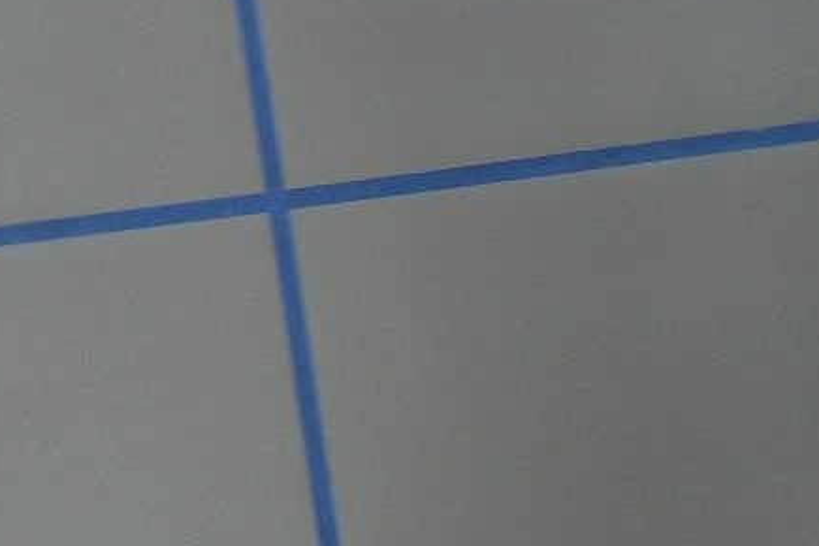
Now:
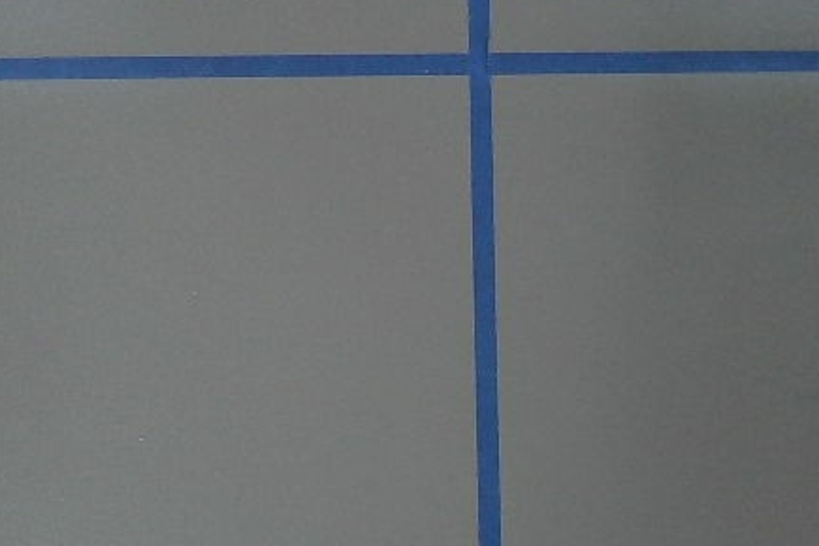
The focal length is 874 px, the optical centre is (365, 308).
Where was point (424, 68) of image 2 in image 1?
[226, 211]
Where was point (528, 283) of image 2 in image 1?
[346, 400]
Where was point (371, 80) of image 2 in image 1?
[178, 227]
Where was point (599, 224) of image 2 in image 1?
[406, 337]
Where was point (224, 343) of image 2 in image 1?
[66, 492]
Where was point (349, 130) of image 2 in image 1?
[162, 277]
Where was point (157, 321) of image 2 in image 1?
out of view
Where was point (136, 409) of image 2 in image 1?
out of view
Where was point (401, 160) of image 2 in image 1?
[214, 299]
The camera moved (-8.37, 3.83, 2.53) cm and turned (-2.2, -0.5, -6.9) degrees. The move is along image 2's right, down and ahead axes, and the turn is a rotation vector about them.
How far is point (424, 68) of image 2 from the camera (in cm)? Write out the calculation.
In image 1: (226, 211)
Lens distortion: small
Without the rotation = (226, 211) rotated by (2.2, 0.5, 6.9) degrees = (248, 161)
Parallax in x = 248 - 424 = -176 px
Pixels from centre = 248 - 365 = -117 px
Depth = (focal length · move right - pixels from centre · move ahead) / parallax = (874 · (-8.37) - (-117) · 2.53) / (-176) = (-7315.38 - (-296.01)) / (-176) = -7019.37 / (-176) = 39.9 cm
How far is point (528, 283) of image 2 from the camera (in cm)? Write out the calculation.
In image 1: (346, 400)
Lens distortion: small
Without the rotation = (346, 400) rotated by (2.2, 0.5, 6.9) degrees = (345, 364)
Parallax in x = 345 - 528 = -183 px
Pixels from centre = 345 - 365 = -20 px
Depth = (focal length · move right - pixels from centre · move ahead) / parallax = (874 · (-8.37) - (-20) · 2.53) / (-183) = (-7315.38 - (-50.6)) / (-183) = -7264.78 / (-183) = 39.7 cm
